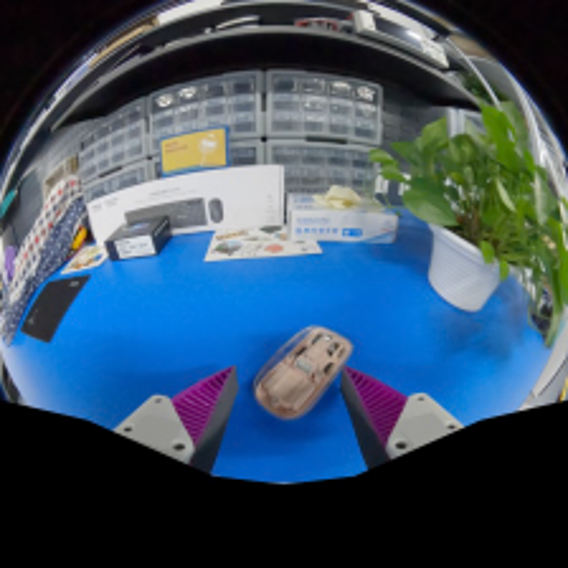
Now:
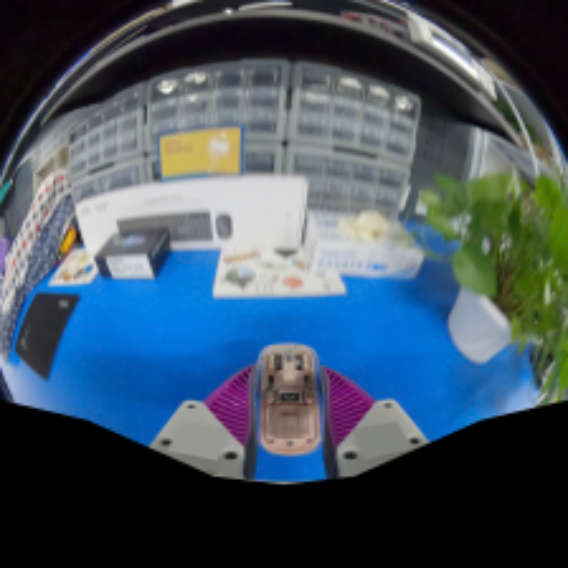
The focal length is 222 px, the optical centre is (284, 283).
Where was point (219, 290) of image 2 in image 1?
[209, 258]
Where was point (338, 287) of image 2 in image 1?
[315, 250]
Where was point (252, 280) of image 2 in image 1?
[238, 249]
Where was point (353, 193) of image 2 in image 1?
[329, 176]
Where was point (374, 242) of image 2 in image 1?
[345, 209]
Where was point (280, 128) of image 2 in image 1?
[258, 126]
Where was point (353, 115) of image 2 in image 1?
[321, 108]
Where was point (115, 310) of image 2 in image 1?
[120, 280]
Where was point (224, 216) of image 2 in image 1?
[215, 201]
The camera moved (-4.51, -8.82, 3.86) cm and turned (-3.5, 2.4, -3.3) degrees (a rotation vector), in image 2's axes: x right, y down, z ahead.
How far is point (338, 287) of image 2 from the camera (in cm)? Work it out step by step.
In image 1: (315, 250)
Lens distortion: small
Without the rotation = (315, 250) rotated by (3.5, -2.4, 3.3) degrees = (308, 238)
Disparity in y = 238 - 287 = -49 px
Pixels from centre = 238 - 283 = -45 px
Depth = (focal length × move down - pixels from centre × move ahead) / disparity = (222 × (-8.82) - (-45) × 3.86) / (-49) = (-1958.04 - (-173.7)) / (-49) = -1784.34 / (-49) = 36.4 cm
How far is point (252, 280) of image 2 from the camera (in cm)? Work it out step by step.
In image 1: (238, 249)
Lens distortion: small
Without the rotation = (238, 249) rotated by (3.5, -2.4, 3.3) degrees = (230, 232)
Disparity in y = 232 - 280 = -48 px
Pixels from centre = 232 - 283 = -51 px
Depth = (focal length × move down - pixels from centre × move ahead) / disparity = (222 × (-8.82) - (-51) × 3.86) / (-48) = (-1958.04 - (-196.86)) / (-48) = -1761.18 / (-48) = 36.7 cm
